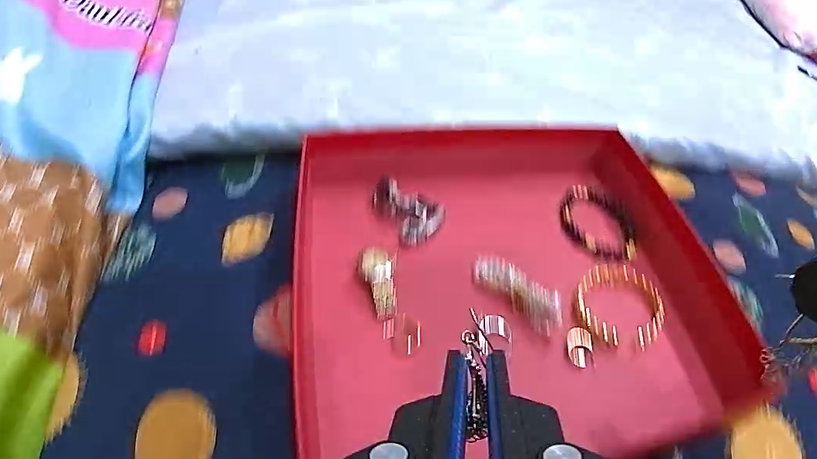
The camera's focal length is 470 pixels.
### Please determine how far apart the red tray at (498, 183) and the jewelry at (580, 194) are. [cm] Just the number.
6.5

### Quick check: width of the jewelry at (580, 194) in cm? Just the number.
6.6

